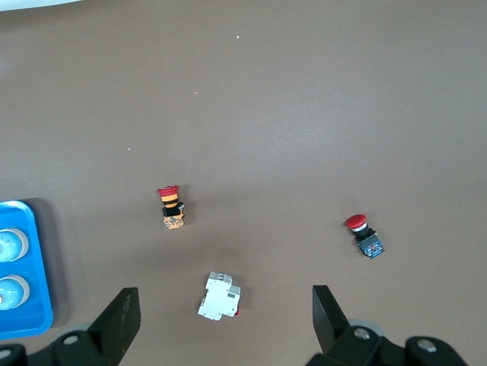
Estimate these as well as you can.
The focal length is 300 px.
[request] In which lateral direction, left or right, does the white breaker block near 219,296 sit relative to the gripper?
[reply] Left
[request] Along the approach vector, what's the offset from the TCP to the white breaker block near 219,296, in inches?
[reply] Around 14.4 in
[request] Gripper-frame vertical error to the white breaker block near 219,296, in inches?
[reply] 7.6 in down
